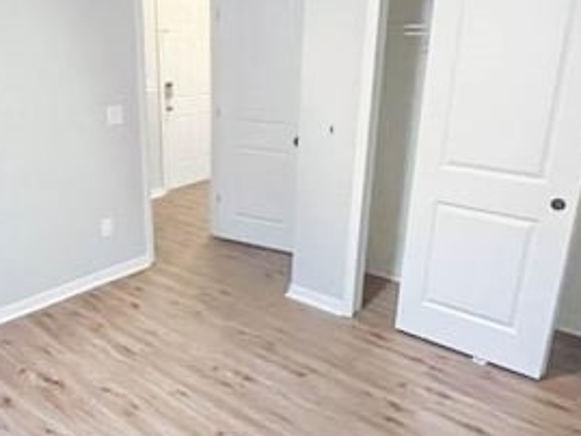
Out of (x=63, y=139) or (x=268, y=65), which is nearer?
(x=63, y=139)

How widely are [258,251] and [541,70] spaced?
2.38 m

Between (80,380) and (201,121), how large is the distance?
3.86 metres

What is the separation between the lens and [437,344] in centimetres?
325

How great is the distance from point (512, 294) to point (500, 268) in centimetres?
13

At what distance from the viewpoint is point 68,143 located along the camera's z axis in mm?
3306

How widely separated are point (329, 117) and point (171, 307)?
1440 millimetres

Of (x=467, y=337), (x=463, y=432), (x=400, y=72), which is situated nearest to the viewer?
(x=463, y=432)

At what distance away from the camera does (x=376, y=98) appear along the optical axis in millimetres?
3158

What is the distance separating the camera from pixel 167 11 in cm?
535

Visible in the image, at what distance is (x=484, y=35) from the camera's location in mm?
2753

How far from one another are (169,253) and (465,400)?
91.4 inches

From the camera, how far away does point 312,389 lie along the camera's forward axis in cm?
278

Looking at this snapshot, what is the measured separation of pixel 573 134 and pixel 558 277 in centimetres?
63

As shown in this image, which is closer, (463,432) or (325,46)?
(463,432)

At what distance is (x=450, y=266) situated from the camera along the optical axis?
3.12 m

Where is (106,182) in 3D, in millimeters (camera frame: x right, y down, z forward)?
(-1196, -228, 3605)

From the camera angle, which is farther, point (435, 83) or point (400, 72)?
point (400, 72)

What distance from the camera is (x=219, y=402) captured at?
8.59 ft

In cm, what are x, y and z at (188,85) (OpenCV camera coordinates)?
(-105, -132, 575)

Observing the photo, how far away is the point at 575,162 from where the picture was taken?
267 centimetres

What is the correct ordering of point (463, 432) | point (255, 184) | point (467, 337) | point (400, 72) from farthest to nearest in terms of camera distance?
point (255, 184) → point (400, 72) → point (467, 337) → point (463, 432)

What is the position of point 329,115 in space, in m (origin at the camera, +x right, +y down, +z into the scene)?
(0.18, -0.56, 3.26)
